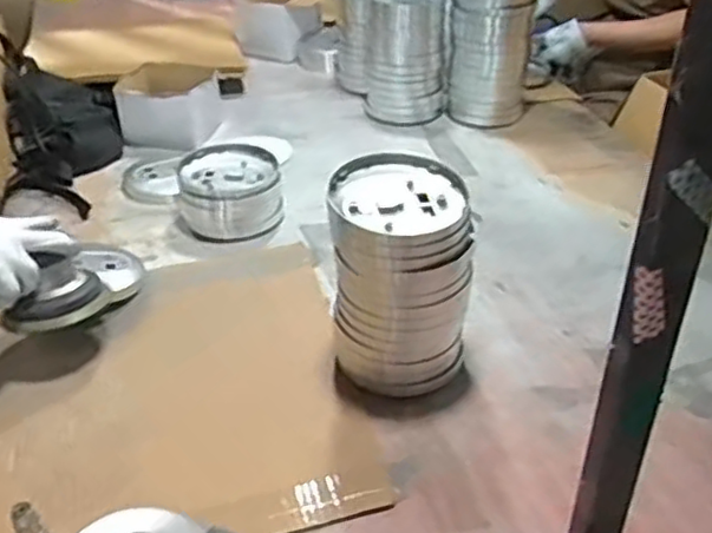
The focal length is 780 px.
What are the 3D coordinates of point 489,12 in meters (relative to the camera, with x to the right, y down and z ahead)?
(0.210, -0.400, 1.222)

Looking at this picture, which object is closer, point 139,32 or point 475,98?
point 475,98

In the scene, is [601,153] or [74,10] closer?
[601,153]

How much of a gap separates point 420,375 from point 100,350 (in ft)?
1.164

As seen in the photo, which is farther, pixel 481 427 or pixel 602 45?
pixel 602 45

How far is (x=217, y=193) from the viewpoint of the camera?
40.50 inches

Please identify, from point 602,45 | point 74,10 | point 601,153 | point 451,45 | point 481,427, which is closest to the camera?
point 481,427

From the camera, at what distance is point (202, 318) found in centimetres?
90.4

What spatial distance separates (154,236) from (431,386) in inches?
17.84

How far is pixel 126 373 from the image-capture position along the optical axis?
84.6cm

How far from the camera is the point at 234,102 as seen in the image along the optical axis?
4.469ft

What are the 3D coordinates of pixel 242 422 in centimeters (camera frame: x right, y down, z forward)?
(-11.1, 15.4, 77.8)

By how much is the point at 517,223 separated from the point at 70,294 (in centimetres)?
55.2

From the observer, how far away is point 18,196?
116.1 cm

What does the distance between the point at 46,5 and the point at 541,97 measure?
1269 mm

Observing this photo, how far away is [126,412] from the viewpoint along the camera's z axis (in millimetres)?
802

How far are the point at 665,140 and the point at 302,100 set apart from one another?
108.1 cm

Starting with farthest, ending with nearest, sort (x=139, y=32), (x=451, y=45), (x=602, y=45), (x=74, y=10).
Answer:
(x=74, y=10)
(x=139, y=32)
(x=602, y=45)
(x=451, y=45)

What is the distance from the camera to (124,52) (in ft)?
5.277

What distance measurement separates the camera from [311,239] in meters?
1.059

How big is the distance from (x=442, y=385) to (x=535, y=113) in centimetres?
64.0

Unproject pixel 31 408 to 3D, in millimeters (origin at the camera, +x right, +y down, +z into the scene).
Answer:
(-325, 143, 805)

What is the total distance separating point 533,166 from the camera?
45.80 inches
